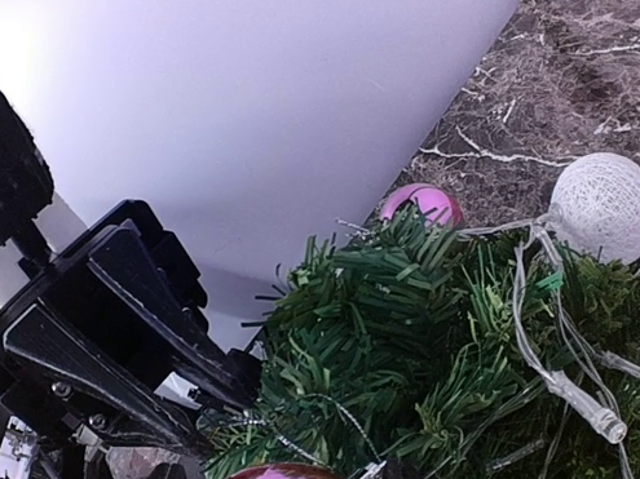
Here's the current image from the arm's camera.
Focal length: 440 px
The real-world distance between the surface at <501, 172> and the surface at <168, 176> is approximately 0.44 m.
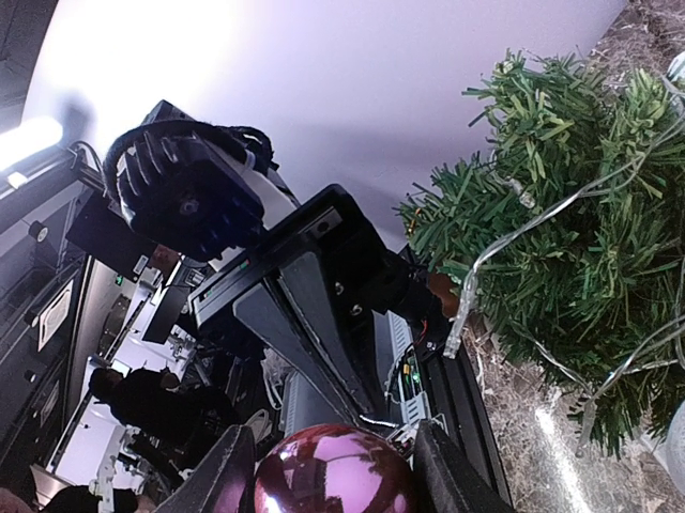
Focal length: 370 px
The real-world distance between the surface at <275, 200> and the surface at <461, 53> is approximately 0.54 m.
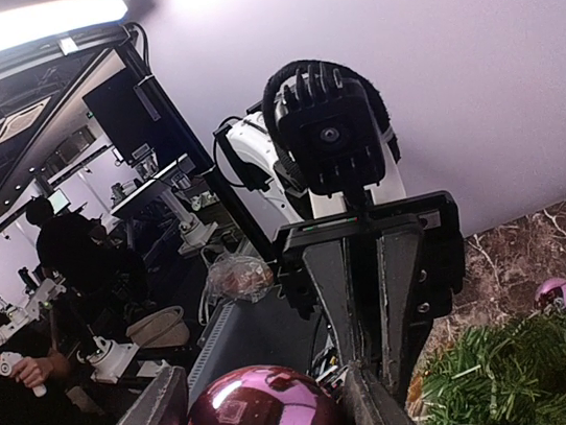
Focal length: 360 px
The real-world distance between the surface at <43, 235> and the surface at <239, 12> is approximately 2.41 m.
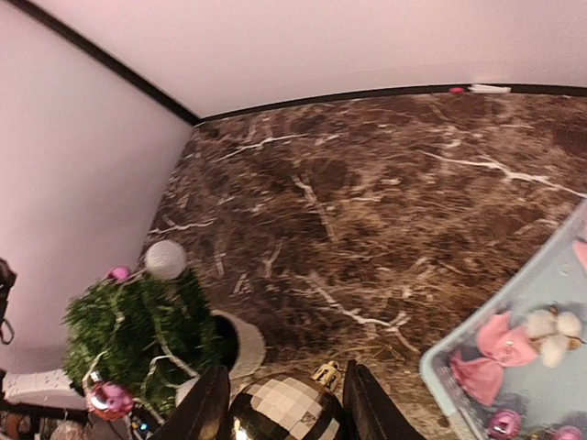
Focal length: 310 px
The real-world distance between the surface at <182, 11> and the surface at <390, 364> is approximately 0.68 m.
